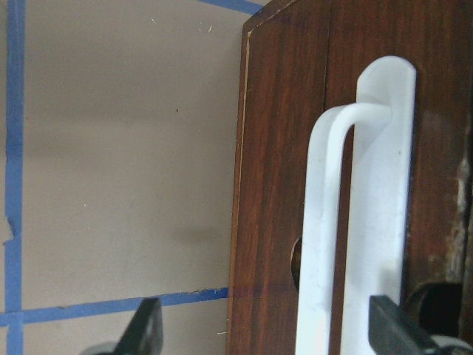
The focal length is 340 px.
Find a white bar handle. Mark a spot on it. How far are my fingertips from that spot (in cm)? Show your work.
Where the fingertips would meet: pixel (263, 303), depth ≈ 16.0 cm
White bar handle: pixel (381, 112), depth ≈ 13.5 cm
Ahead = object depth − fingertip depth = 13.5 − 16.0 = -2.5 cm
Right of the fingertips ≈ 4.5 cm
Down from the fingertips ≈ -8.5 cm
Straight-line distance = √(ahead² + right² + down²) = √((-2.5)² + 4.5² + (-8.5)²) = 9.9 cm
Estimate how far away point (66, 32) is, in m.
0.233
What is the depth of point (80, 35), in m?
0.236
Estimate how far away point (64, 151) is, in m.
0.238
